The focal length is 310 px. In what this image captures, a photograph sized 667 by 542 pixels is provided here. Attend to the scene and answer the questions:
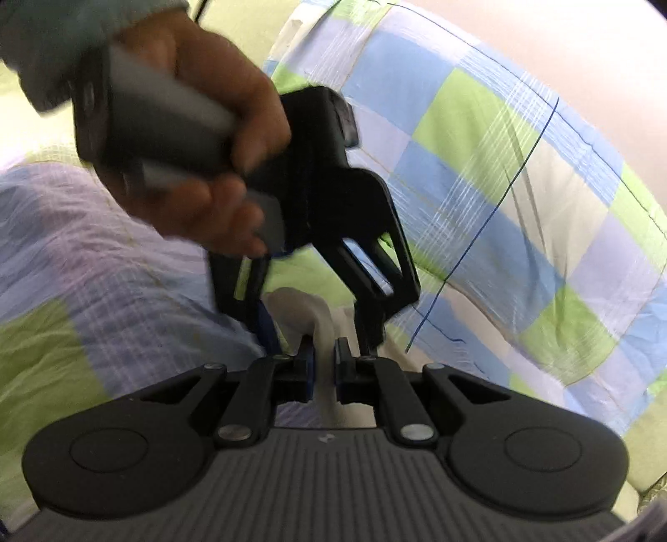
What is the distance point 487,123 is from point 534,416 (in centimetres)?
44.4

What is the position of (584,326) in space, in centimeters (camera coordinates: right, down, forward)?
(42.1, 9.7, 36.2)

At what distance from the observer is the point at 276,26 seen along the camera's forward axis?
1.516 ft

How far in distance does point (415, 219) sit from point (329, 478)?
0.471 m

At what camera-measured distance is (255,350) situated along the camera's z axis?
0.549ft

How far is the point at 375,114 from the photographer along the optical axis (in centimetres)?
46.0

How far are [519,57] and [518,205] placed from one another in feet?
0.793

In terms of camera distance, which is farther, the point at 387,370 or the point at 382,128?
the point at 382,128

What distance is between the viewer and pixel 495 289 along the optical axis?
0.434 metres

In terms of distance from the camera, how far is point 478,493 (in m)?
0.035

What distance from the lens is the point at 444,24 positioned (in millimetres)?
347

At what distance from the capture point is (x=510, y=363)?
12.82 inches

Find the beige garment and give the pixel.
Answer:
(317, 317)

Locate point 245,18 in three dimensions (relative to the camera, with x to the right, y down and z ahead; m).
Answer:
(-0.176, -0.536, 0.480)

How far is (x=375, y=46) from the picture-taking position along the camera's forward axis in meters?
0.415

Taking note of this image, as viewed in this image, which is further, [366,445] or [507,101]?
[507,101]

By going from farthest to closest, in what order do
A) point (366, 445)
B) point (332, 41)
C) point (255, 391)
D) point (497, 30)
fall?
point (332, 41) → point (497, 30) → point (255, 391) → point (366, 445)

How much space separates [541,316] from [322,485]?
0.503 metres

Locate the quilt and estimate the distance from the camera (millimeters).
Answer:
(521,200), 376 millimeters
